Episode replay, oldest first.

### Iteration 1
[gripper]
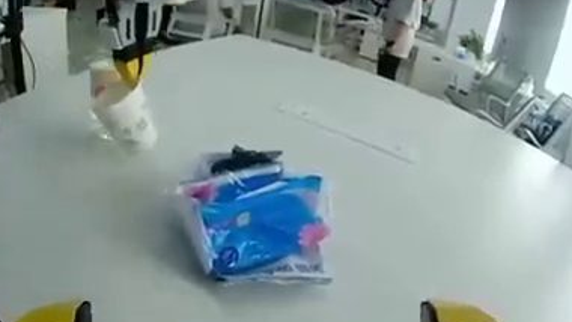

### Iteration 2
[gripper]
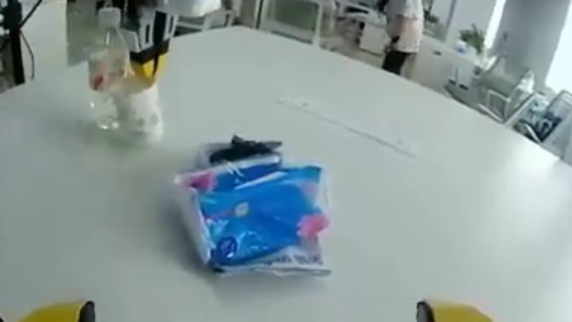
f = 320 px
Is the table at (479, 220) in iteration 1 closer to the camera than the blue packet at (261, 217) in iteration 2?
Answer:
nope
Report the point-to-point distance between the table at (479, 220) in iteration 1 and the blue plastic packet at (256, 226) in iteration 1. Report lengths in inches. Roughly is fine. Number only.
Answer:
15
